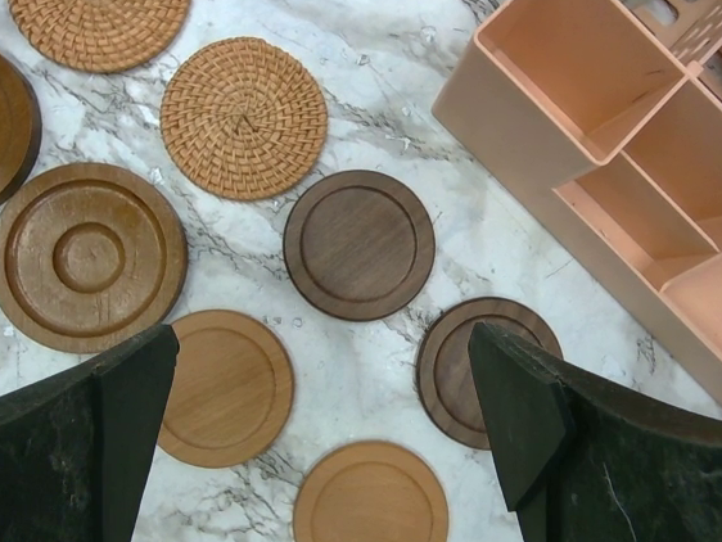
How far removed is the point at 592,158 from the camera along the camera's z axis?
0.23 metres

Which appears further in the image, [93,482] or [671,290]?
[671,290]

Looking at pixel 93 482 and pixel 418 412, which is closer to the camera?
pixel 93 482

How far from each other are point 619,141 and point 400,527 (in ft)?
0.77

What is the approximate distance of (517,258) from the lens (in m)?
0.31

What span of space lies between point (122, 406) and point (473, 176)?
0.25 metres

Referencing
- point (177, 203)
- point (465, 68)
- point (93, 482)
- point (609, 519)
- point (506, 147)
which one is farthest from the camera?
point (177, 203)

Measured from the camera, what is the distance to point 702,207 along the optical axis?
29.2 centimetres

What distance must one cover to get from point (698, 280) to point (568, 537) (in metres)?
0.26

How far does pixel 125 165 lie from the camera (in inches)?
11.64

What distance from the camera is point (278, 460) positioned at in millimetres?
293

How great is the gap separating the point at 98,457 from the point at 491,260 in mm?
254

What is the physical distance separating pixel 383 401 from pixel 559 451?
8.44 inches

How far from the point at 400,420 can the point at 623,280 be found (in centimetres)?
15.2

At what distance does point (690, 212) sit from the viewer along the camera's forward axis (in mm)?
302

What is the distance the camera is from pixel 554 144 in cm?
24.2

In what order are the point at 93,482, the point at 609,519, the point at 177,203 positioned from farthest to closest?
the point at 177,203
the point at 93,482
the point at 609,519

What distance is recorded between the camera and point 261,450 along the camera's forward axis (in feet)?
0.94

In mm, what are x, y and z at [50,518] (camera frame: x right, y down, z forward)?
(-52, 42, 82)

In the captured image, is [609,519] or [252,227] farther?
[252,227]

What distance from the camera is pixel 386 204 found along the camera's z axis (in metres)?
0.30

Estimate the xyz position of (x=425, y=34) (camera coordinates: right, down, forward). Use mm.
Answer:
(41, -149, 317)

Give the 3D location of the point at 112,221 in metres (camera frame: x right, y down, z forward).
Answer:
(-0.143, -0.028, 0.286)
